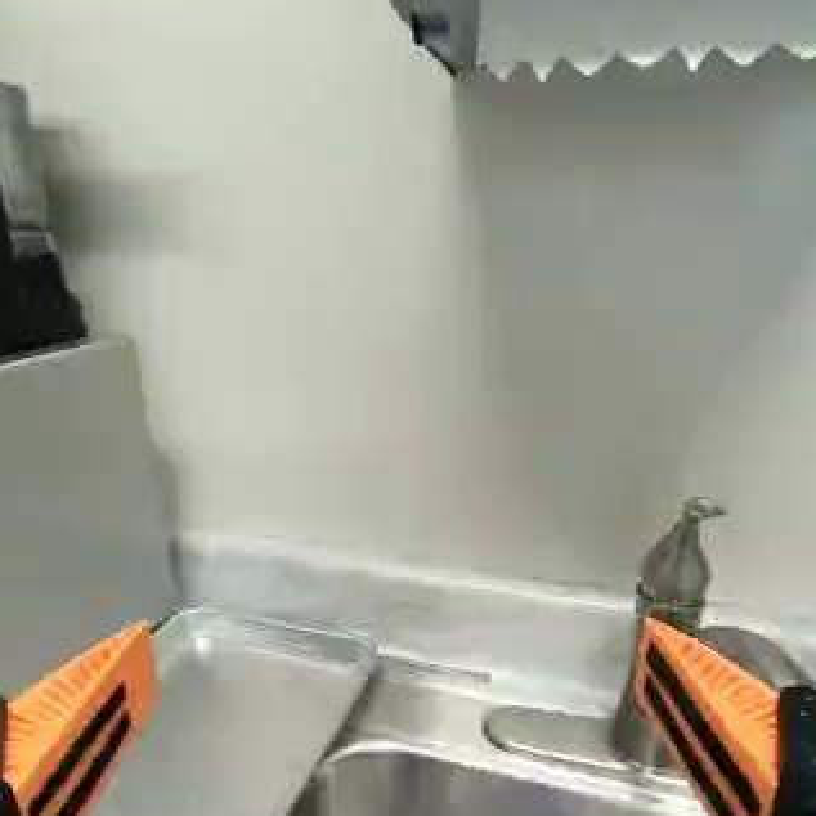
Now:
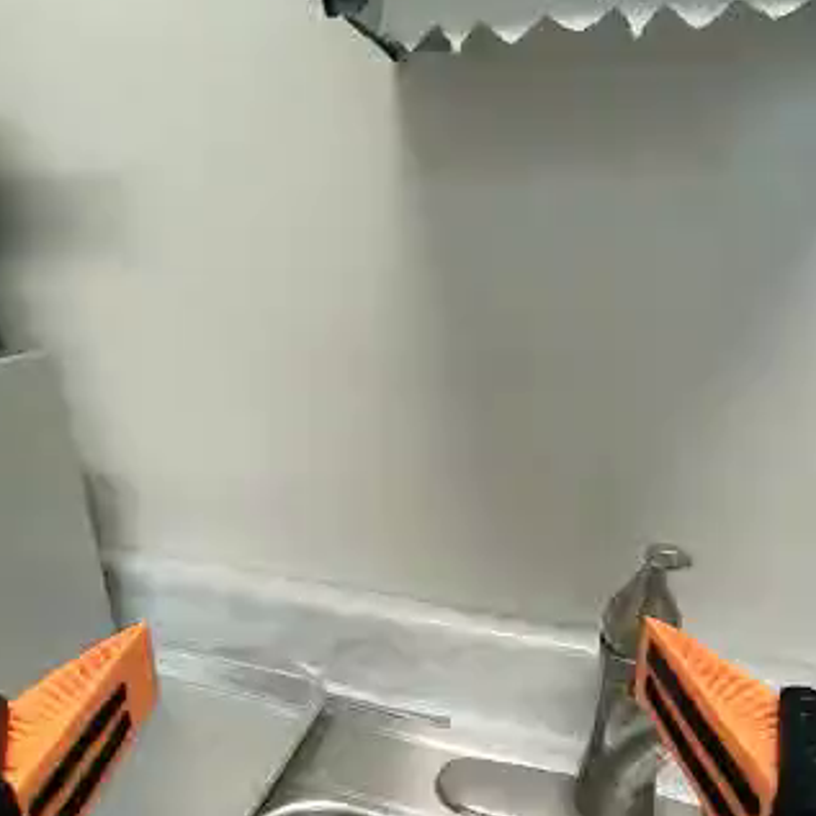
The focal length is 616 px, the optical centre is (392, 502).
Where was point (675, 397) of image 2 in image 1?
[700, 376]
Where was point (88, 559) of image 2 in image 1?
[153, 537]
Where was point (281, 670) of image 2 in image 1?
[336, 632]
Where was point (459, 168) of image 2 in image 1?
[508, 172]
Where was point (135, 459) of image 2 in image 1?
[196, 439]
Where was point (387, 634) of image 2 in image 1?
[433, 597]
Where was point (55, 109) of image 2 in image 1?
[133, 117]
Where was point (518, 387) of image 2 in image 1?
[558, 369]
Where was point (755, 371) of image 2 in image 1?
[772, 353]
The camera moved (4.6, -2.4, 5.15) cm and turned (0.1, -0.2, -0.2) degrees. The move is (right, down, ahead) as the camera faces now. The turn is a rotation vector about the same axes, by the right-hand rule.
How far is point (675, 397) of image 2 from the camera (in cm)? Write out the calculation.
In image 1: (700, 376)
Lens distortion: small
With the camera's turn undone = (700, 376) rotated by (-0.1, 0.2, 0.2) degrees = (703, 378)
Shift in x = 703 - 675 = 28 px
Pixels from centre = 703 - 392 = 311 px
Depth = (focal length · move right - pixels from centre · move ahead) / shift = (616 · 4.6 - 311 · 5.15) / 28 = (2833.6 - 1601.65) / 28 = 1231.95 / 28 = 44.0 cm
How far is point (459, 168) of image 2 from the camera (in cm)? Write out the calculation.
In image 1: (508, 172)
Lens distortion: small
With the camera's turn undone = (508, 172) rotated by (-0.1, 0.2, 0.2) degrees = (511, 174)
Shift in x = 511 - 459 = 52 px
Pixels from centre = 511 - 392 = 119 px
Depth = (focal length · move right - pixels from centre · move ahead) / shift = (616 · 4.6 - 119 · 5.15) / 52 = (2833.6 - 612.85) / 52 = 2220.75 / 52 = 42.7 cm
